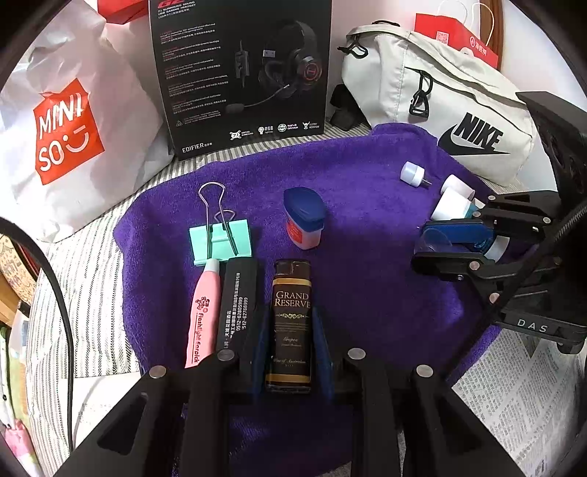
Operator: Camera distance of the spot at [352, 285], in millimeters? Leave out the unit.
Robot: 139
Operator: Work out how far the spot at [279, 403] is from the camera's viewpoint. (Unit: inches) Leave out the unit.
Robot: 3.8
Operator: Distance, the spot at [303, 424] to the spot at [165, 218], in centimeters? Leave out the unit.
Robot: 16.6
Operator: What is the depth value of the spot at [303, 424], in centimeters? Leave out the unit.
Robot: 9.0
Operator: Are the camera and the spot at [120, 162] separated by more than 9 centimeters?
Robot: yes
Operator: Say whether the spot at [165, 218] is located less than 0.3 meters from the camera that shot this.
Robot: yes
